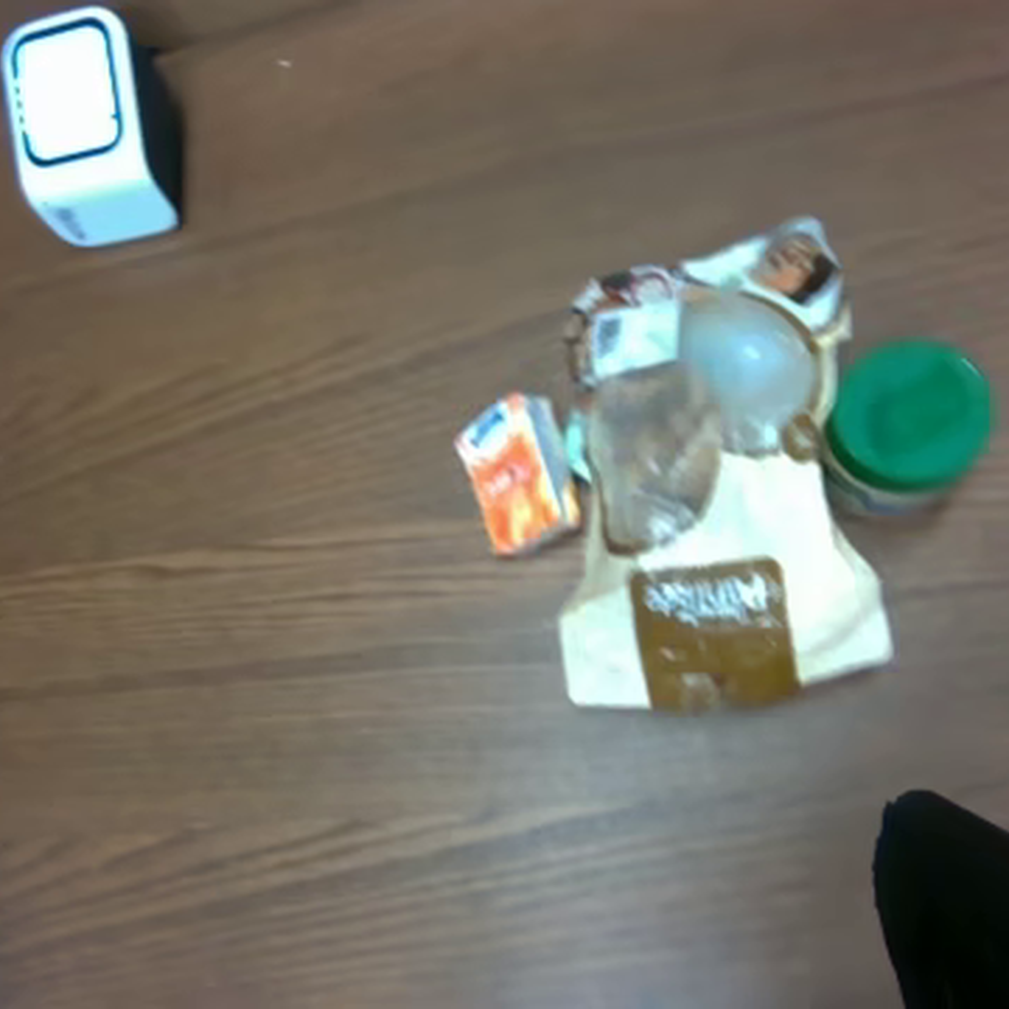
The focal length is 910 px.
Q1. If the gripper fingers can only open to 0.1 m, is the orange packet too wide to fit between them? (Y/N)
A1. N

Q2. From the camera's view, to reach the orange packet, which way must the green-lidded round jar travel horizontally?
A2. left

